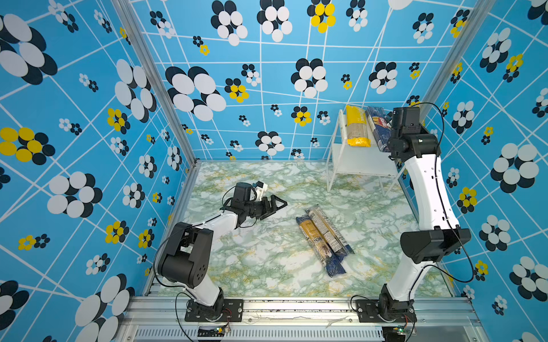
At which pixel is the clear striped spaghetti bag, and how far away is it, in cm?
(339, 245), 87.4 cm
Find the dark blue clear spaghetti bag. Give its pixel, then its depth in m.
(334, 266), 0.817 m
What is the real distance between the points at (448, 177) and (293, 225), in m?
0.678
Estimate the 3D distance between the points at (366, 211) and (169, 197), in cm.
96.3
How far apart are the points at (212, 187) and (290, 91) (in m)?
0.622
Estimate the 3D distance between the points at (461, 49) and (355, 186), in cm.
67.3
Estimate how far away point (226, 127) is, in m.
1.092
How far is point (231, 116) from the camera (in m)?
1.052
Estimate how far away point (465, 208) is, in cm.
78.7
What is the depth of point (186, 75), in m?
0.889
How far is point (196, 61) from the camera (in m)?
0.845
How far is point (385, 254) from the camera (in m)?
0.881
